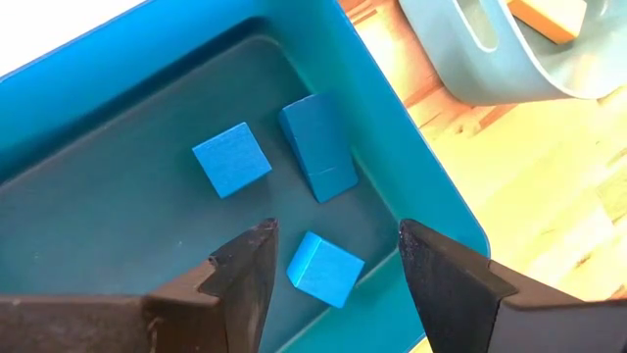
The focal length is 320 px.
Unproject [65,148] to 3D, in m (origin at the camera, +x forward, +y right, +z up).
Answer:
(0.169, -0.135, 0.017)

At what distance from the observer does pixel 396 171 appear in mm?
184

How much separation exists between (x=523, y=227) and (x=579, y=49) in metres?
0.147

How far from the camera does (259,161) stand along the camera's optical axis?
16.5 centimetres

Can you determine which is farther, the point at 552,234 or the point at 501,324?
the point at 552,234

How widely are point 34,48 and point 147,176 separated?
0.290 ft

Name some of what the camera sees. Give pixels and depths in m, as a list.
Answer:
- blue bin (128, 197): 0.177 m

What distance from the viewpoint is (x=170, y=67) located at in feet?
0.569

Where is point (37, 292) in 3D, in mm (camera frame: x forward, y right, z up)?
(166, -147, -60)

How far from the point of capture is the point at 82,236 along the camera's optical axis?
0.563ft

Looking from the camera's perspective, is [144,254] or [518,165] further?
[518,165]

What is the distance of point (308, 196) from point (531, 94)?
137 millimetres

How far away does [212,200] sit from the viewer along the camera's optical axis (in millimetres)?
188

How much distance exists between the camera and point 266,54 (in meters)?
0.197

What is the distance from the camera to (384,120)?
0.531 feet

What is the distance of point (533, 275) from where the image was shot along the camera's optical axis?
0.795 ft

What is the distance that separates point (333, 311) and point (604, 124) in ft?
0.898

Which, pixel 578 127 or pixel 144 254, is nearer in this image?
pixel 144 254
